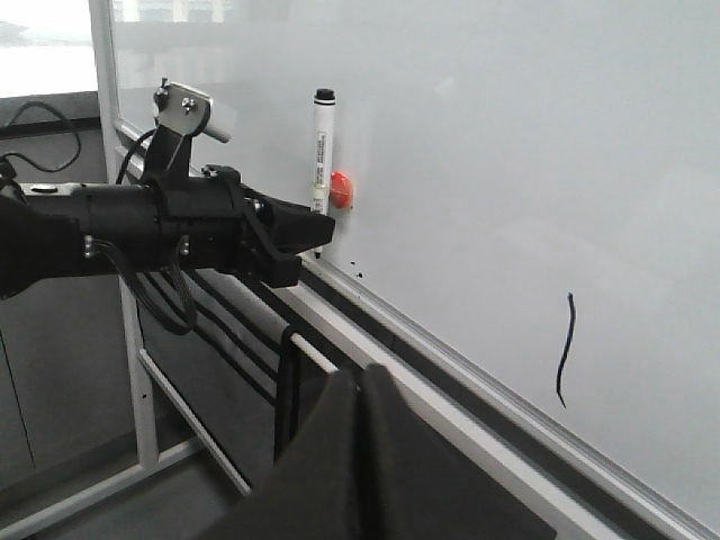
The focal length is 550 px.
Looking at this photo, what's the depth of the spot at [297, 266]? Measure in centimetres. around 34.3 cm
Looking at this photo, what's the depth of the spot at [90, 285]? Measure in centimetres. around 89.4 cm
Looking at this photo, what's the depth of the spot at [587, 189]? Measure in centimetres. around 28.5 cm
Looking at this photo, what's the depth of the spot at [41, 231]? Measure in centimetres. around 28.8 cm
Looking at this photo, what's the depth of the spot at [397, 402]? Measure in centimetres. around 9.4 cm
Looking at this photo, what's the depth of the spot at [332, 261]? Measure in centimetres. around 46.8 cm
